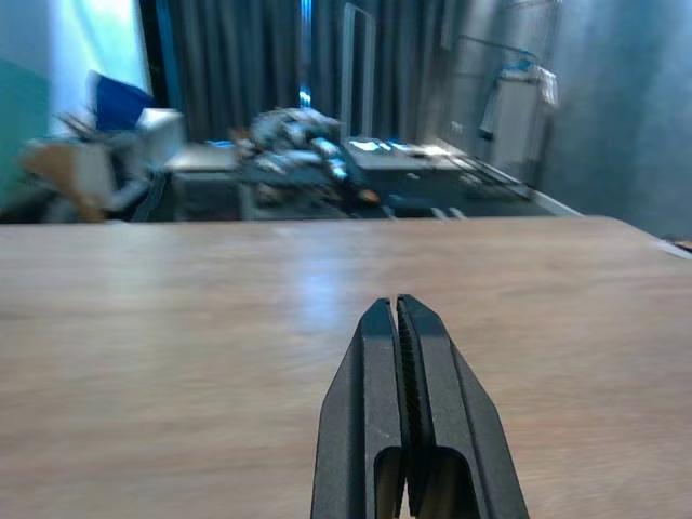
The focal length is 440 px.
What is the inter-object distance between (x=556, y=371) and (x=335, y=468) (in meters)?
0.33

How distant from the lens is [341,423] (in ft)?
0.23

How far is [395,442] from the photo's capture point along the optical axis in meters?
0.07

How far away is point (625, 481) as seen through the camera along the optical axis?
253 mm

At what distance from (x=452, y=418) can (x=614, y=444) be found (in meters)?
0.28

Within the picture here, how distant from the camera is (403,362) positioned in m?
0.09

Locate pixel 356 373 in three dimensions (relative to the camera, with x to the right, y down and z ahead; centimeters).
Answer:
(0.2, 2.2, 8.1)

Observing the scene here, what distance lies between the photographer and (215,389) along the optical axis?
308 mm

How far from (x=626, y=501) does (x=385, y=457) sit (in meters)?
0.25

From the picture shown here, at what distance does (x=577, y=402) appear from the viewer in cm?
31.1

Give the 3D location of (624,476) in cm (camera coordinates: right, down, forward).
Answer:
(16.4, 13.0, 25.7)

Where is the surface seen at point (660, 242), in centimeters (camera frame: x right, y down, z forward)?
(44.9, -1.8, 62.2)

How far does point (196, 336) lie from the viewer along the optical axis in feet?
1.20

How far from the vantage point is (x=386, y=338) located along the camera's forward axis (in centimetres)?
8.7

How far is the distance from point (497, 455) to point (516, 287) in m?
0.44

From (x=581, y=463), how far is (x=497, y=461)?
249mm

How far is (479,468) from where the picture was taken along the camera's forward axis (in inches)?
2.52

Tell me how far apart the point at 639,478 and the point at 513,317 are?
6.85 inches
